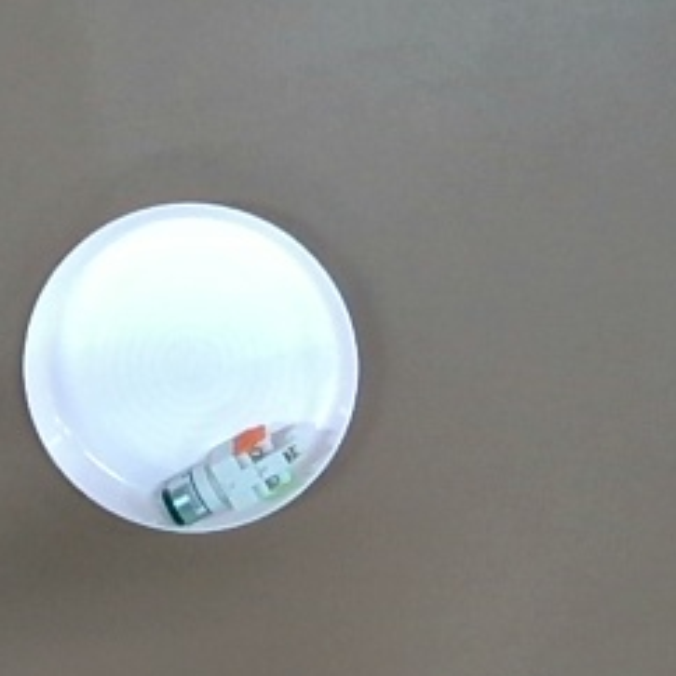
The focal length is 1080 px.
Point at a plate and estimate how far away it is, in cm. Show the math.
Location: (188, 325)
Edges: (23, 368), (356, 368)
Size in the image = 356 - 23 = 333 px
True size ≈ 18.5 cm
Distance = focal length * true size / size in the image = 1080 * 18.5 / 333 = 60.0 cm
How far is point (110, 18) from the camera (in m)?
0.589
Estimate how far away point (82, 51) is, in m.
0.592
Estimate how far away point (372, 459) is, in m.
0.622
